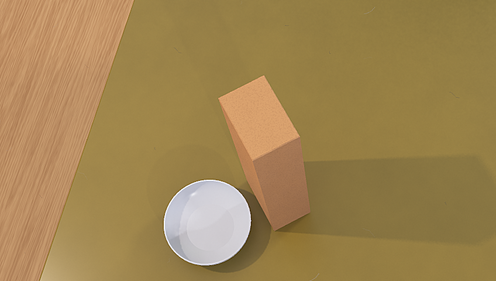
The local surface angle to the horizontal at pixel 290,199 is 90°.
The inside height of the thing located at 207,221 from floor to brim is 20 mm.
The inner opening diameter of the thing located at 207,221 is 83 mm.
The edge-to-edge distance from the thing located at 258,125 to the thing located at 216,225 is 11 mm.
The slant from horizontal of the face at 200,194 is 38°.
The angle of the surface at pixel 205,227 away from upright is 90°.
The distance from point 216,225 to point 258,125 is 202 mm.
